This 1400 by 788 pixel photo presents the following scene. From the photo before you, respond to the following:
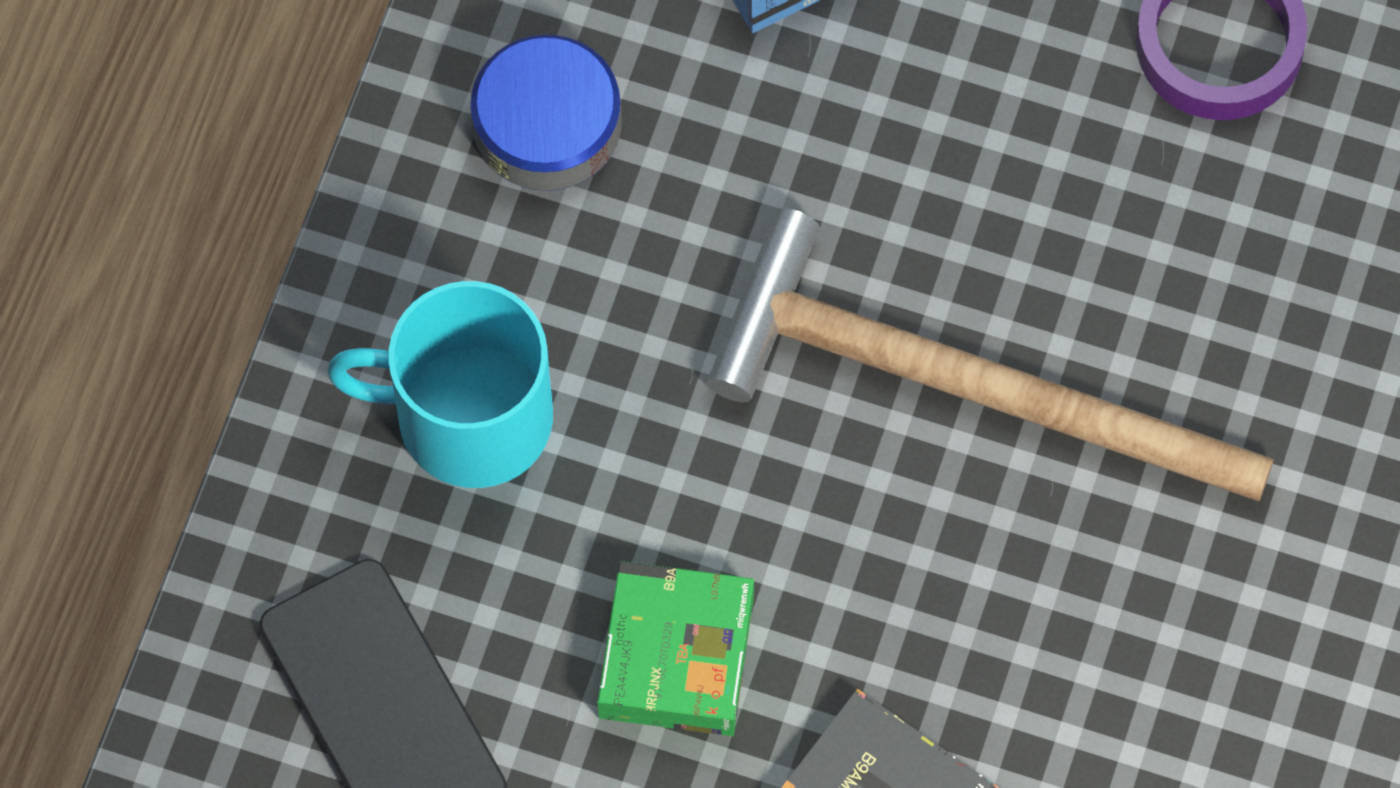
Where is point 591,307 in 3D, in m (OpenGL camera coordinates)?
(-0.061, 0.049, -3.228)

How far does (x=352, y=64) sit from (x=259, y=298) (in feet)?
0.63

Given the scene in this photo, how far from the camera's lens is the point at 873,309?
3225 millimetres

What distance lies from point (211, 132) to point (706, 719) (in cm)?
111.3

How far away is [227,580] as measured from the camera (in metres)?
3.17

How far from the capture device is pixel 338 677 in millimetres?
3142

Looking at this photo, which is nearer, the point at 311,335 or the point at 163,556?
the point at 311,335

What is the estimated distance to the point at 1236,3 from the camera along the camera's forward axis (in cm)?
329.1

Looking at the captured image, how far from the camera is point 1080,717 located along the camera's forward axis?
123.53 inches

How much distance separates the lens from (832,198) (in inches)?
127.96

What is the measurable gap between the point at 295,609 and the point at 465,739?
121mm

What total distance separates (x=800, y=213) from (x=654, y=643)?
269 mm

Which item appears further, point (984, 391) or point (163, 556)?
point (163, 556)

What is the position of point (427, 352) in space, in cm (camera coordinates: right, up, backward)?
(-15.2, 2.3, -319.6)

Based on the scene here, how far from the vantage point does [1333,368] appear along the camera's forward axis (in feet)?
10.53

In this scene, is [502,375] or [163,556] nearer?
[502,375]

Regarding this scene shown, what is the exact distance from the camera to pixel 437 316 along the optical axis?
3160 millimetres
